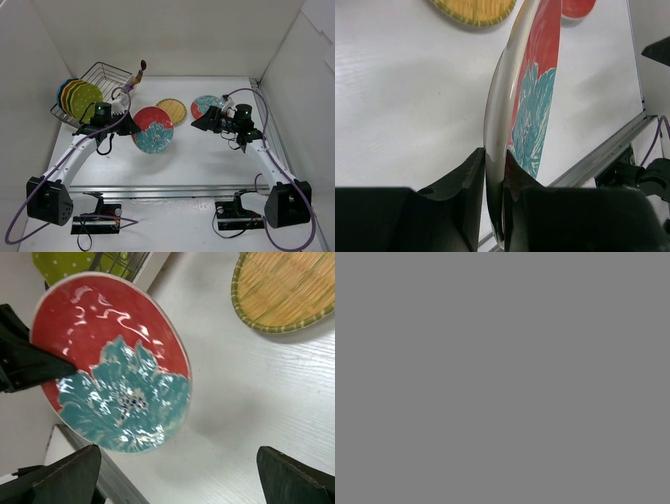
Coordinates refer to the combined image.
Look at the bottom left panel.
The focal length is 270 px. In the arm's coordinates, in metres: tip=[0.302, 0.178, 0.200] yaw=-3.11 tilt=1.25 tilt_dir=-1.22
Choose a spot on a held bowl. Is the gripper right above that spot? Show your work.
Held bowl: pixel (115, 363)
Spot straight below the gripper: (307, 466)
Offset right in the picture ≈ -0.148 m
Offset up in the picture ≈ 0.120 m
Picture right, in the arm's axes = (cos(yaw), sin(yaw)) = (cos(-3.11), sin(-3.11)) = (-1.000, -0.032)
Picture up, in the arm's axes = (-sin(yaw), cos(yaw)) = (0.032, -1.000)
Move = offset right · picture right + offset up · picture up = -0.148 · (-1.000, -0.032) + 0.120 · (0.032, -1.000) = (0.152, -0.115) m
Goal = tip + move = (0.302, 0.178) + (0.152, -0.115) = (0.454, 0.063) m
Distance to move = √(0.152² + (-0.115)²) = 0.191 m
Lined up (within 0.02 m)? 0.191 ≥ 0.02, so no
